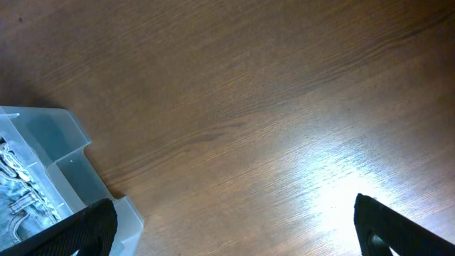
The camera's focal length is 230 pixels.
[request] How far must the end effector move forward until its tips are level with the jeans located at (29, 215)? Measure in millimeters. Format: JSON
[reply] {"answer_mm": 137}
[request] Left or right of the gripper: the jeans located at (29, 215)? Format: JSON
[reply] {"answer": "left"}
